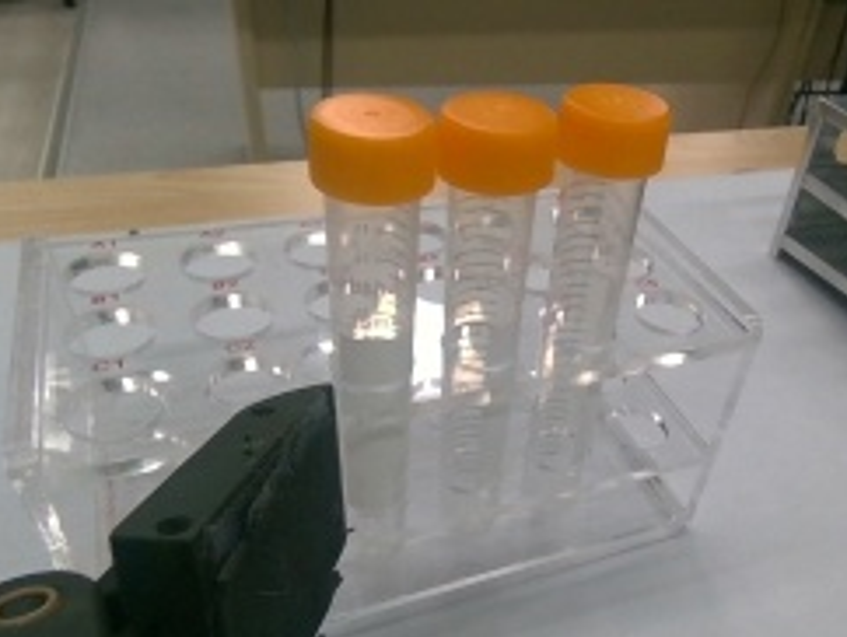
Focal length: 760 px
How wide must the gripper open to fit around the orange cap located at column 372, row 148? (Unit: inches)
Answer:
about 0.8 inches
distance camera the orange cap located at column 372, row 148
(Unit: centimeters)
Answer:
about 11.7 centimeters
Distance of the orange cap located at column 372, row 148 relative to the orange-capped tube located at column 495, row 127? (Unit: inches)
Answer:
about 0.8 inches
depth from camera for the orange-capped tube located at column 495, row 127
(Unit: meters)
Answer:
about 0.125 meters
